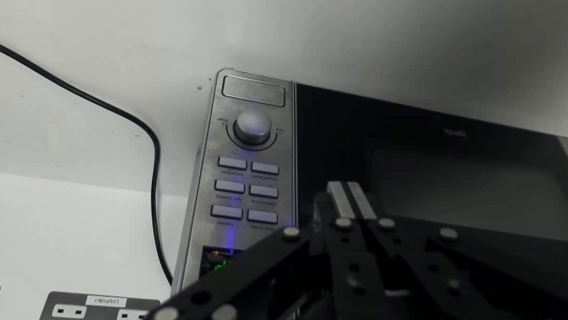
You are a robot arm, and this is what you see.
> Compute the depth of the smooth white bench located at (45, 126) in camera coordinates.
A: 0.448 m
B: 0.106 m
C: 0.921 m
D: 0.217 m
A
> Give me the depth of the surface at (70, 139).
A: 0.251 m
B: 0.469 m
B
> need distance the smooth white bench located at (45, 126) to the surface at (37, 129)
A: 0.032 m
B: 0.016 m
B
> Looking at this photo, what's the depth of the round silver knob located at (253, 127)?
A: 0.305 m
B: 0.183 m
A
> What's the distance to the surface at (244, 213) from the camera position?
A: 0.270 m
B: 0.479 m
A
